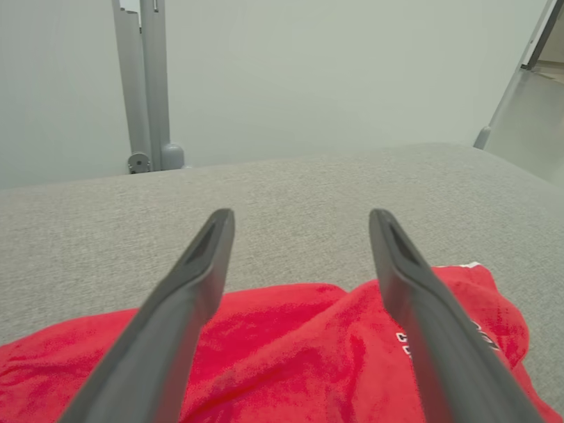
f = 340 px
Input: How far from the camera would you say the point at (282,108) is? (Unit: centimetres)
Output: Maybe 69.6 cm.
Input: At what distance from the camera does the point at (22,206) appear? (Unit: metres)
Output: 0.274 m or so.
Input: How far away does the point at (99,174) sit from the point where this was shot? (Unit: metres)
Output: The camera is 0.601 m from the point at (99,174).
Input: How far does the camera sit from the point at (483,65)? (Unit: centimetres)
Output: The depth is 86.8 cm.
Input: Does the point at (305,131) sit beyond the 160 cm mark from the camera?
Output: nope
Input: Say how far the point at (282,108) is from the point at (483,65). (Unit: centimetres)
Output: roughly 59.1 cm
